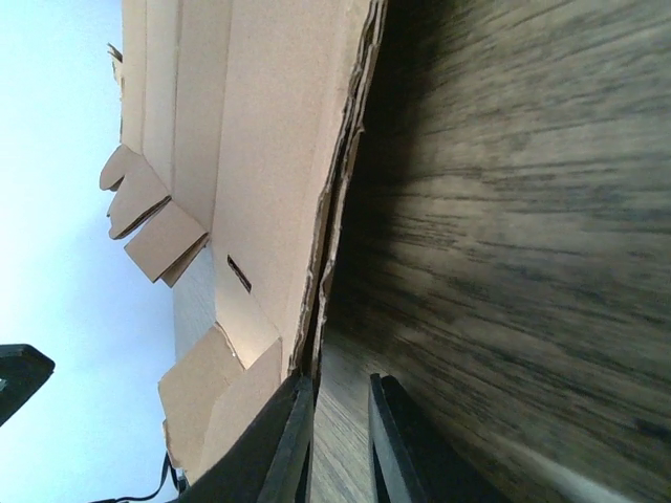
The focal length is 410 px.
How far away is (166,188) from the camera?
0.757 ft

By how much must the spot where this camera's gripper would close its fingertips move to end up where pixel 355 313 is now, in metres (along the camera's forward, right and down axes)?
(0.020, 0.005, -0.017)

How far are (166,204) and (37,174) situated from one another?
0.551 metres

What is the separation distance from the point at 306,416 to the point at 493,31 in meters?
0.076

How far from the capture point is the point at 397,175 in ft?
0.311

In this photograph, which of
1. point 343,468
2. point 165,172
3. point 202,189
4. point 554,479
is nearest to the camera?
point 554,479

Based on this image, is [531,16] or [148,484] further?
[148,484]

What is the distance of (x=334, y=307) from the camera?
0.418 feet

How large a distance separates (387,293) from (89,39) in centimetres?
75.4

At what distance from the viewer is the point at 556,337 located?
60mm

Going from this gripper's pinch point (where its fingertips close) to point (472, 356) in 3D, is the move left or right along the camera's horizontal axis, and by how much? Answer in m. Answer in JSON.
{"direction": "right", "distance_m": 0.024}

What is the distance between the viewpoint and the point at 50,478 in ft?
2.229

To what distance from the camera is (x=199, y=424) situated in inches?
6.79

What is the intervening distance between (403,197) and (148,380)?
2.507 ft

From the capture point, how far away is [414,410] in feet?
0.239

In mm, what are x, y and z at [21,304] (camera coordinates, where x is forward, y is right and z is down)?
(633, -488, 83)

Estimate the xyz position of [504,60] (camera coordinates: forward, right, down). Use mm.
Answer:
(66, 28, -31)

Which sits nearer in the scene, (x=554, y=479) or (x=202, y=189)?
(x=554, y=479)

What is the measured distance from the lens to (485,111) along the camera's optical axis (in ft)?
0.230

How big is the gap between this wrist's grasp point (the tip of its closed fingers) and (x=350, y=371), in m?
0.025

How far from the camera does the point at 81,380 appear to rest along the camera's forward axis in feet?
2.235

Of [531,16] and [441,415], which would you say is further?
[441,415]

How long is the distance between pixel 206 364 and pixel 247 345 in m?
0.034

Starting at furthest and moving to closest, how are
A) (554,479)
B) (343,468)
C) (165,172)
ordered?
(165,172) → (343,468) → (554,479)

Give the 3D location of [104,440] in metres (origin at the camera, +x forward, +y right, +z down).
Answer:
(0.709, -0.401, 0.332)

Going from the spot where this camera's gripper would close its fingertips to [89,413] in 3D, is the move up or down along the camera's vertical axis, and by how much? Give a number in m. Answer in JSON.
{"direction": "down", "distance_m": 0.243}
